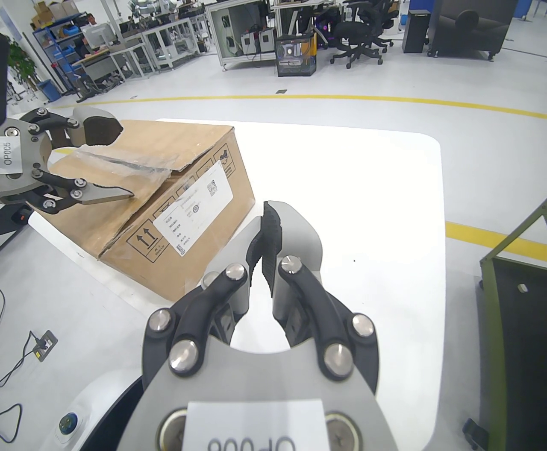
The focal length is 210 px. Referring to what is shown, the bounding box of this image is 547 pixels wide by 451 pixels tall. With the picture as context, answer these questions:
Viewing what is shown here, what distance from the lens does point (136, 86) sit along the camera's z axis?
388.0 cm

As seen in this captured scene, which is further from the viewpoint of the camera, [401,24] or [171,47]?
[171,47]

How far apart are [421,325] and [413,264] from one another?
8.6cm

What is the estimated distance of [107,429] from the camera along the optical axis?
1.463 ft

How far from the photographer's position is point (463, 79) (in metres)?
1.910

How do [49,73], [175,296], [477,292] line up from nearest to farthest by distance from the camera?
1. [175,296]
2. [477,292]
3. [49,73]

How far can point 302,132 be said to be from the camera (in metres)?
0.569

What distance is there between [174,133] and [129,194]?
149mm

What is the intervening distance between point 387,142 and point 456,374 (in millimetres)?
803

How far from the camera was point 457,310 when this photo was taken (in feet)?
2.399

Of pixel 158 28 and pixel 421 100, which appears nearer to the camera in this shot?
pixel 421 100

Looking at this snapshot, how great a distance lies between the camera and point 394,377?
0.217 metres

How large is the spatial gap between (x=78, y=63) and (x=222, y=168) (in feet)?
20.259

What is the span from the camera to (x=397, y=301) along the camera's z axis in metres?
0.266

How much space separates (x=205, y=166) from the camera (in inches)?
11.11

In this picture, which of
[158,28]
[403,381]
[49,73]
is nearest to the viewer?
[403,381]

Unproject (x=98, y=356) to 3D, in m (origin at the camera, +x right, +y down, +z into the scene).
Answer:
(-0.740, 0.614, 0.880)

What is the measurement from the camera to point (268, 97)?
2.333 m

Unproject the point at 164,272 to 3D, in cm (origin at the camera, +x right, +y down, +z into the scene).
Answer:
(-13.1, 6.9, 26.9)

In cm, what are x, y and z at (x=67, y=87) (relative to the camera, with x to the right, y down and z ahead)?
(-491.9, -334.7, 477.3)

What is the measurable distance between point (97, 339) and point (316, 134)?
50.31 inches

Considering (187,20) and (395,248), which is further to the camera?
(187,20)

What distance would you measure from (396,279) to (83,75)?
6564 mm
